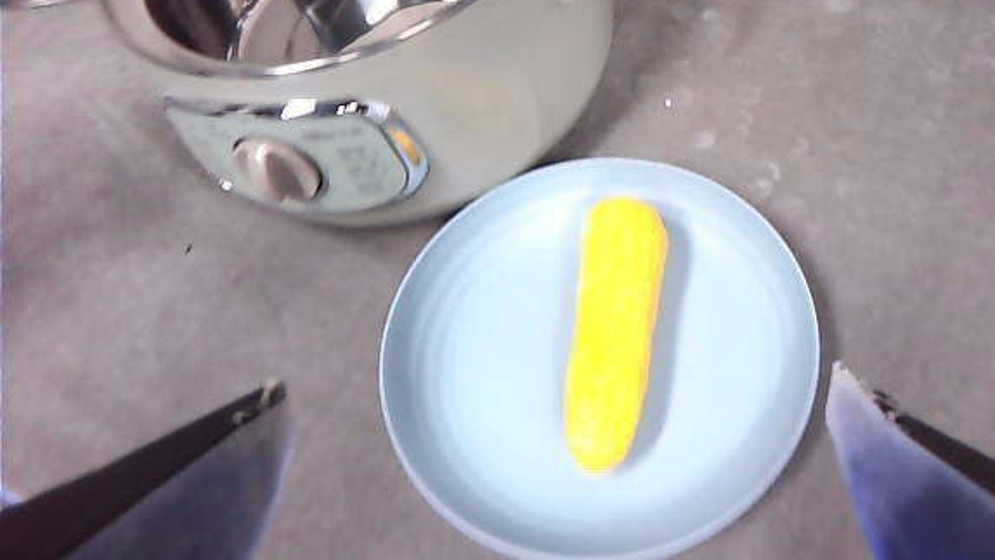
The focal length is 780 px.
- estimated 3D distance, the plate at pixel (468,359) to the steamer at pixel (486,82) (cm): 13.3
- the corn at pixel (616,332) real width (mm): 35
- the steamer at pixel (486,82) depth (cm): 35.4
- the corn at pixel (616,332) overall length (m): 0.127
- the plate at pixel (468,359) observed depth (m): 0.382
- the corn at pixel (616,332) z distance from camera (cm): 33.8
